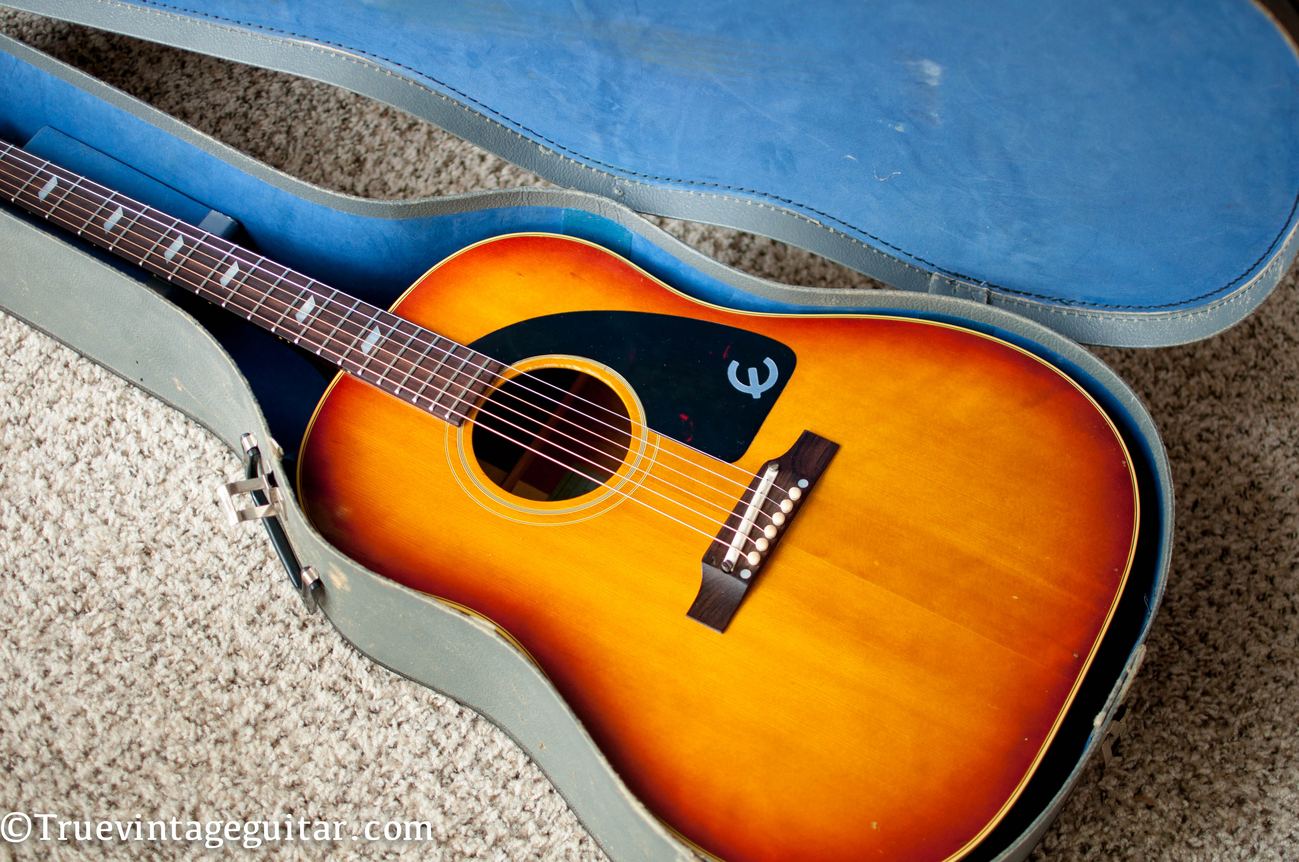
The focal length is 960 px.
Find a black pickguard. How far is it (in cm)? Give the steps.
Position in the image: (664, 369)
Edge pixels: (485, 335), (773, 400)
Size in the image = √((773 − 485)² + (400 − 335)²) = 295 px
True size ≈ 18.0 cm
Distance = focal length × true size ÷ size in the image = 960 × 18.0 ÷ 295 = 58.6 cm
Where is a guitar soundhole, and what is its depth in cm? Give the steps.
Position in the image: (551, 435)
Edge pixels: (473, 445), (630, 423)
Size in the image = √((630 − 473)² + (445 − 423)²) = 159 px
True size ≈ 10.2 cm
Distance = focal length × true size ÷ size in the image = 960 × 10.2 ÷ 159 = 61.6 cm
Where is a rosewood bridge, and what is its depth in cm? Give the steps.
Position in the image: (743, 522)
Edge pixels: (699, 621), (816, 436)
Size in the image = √((816 − 699)² + (621 − 436)²) = 219 px
True size ≈ 11.9 cm
Distance = focal length × true size ÷ size in the image = 960 × 11.9 ÷ 219 = 52.2 cm
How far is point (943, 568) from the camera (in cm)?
51.1
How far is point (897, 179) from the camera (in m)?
0.567
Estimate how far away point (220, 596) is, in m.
0.671
